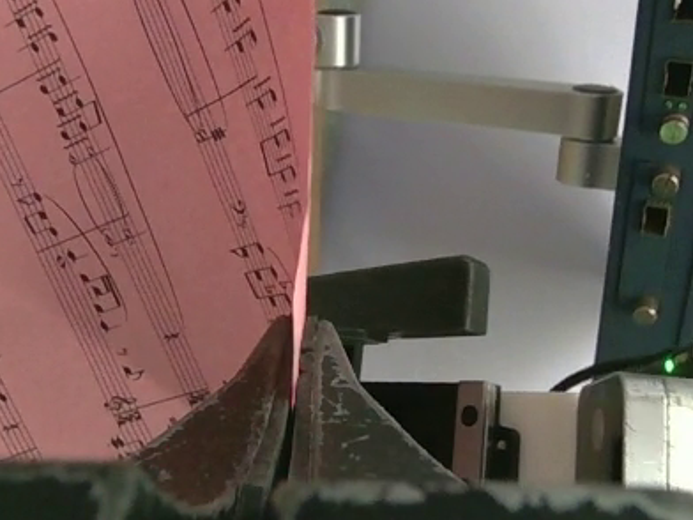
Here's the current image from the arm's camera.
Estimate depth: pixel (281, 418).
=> 3.7 inches.
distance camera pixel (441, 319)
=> 8.5 inches.
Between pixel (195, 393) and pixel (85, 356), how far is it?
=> 1.0 inches.
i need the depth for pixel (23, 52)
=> 6.0 inches.
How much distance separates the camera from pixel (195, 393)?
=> 6.8 inches.
